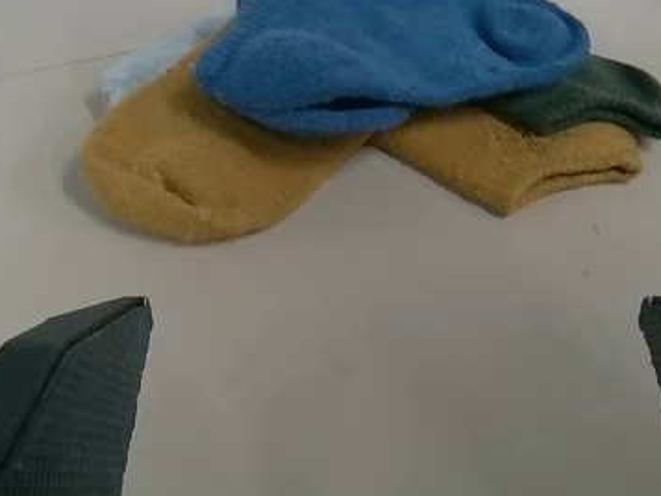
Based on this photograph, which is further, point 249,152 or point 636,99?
point 636,99

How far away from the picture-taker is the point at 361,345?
0.684 feet

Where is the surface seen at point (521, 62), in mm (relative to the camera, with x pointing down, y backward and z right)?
(-79, -310, 80)

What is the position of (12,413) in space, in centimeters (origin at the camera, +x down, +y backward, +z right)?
(1.5, -6.5, -2.9)

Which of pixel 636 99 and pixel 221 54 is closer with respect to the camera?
pixel 221 54

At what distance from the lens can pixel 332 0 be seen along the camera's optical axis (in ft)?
0.999

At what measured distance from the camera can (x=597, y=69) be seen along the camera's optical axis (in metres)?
0.329

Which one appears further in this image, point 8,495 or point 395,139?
point 395,139

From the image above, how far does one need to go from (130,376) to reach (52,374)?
25 mm

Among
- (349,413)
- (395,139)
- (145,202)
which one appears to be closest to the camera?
(349,413)

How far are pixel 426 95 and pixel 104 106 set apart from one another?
0.122m

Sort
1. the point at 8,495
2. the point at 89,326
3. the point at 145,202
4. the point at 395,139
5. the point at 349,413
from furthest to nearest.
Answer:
the point at 395,139, the point at 145,202, the point at 349,413, the point at 89,326, the point at 8,495

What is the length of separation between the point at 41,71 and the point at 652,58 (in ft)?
0.945

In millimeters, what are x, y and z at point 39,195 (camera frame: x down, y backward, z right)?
(-17, -239, -95)

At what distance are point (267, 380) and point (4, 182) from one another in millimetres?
117

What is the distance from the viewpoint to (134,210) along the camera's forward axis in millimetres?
232

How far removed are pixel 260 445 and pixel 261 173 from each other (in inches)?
3.79

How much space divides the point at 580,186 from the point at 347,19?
114 mm

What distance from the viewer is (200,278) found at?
0.220 metres

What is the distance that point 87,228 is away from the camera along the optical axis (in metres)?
0.230

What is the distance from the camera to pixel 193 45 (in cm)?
30.6

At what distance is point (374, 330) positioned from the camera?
0.213m

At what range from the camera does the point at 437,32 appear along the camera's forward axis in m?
0.318
